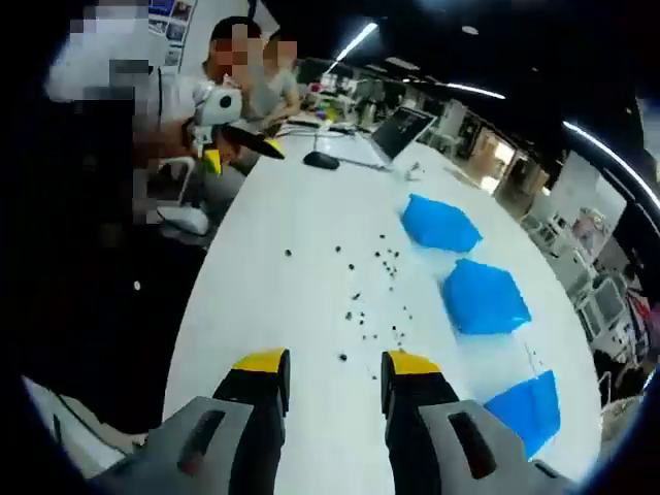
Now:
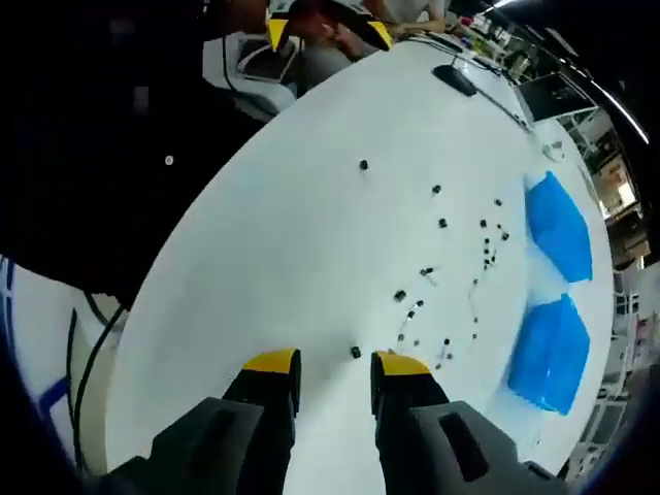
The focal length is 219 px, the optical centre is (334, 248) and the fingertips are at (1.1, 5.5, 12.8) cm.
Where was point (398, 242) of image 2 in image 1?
[330, 288]
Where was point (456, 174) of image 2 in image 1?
[346, 232]
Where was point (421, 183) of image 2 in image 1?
[326, 248]
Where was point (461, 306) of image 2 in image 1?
[390, 305]
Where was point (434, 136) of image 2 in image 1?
[322, 213]
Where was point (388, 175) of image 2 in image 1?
[304, 252]
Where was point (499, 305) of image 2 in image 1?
[416, 293]
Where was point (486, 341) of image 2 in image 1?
[422, 316]
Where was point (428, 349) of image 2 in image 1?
[385, 336]
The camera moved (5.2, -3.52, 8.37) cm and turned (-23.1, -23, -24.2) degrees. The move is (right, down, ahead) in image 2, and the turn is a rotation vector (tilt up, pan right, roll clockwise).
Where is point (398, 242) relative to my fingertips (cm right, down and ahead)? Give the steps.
Match in image 1: (330, 288)
Lens distortion: small
Without the rotation = (330, 288) rotated by (23.1, 23, 24.2) degrees = (423, 214)
Disparity in y = 214 - 242 = -28 px
Pixels from centre = 214 - 248 = -34 px
Depth = (focal length * move down - pixels from centre * move ahead) / disparity = (219 * (-3.52) - (-34) * 8.37) / (-28) = (-770.88 - (-284.58)) / (-28) = -486.3 / (-28) = 17.4 cm
Right of the camera = (x - centre x) * depth / focal length = (398 - 334) * 17.4 / 219 = 5.1 cm
Down from the camera = (y - centre y) * depth / focal length = (242 - 248) * 17.4 / 219 = -0.5 cm
Offset = (right, down, depth) - fingertips = (5.1, -0.5, 17.4) - (1.1, 5.5, 12.8) = (4.0, -6.0, 4.6) cm
Would closing now pinch that exact spot? no
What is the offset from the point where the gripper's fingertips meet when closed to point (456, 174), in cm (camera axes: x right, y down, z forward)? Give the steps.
Match in image 1: (346, 232)
Lens distortion: too large to triangulate
Depth by eye ~ 21.4 cm
Right of the camera ~ 14.1 cm
Down from the camera ~ -8.6 cm
Offset = (right, down, depth) - fingertips = (14.1, -8.6, 21.4) - (1.1, 5.5, 12.8) = (13.0, -14.1, 8.6) cm
Would closing now pinch that exact spot? no
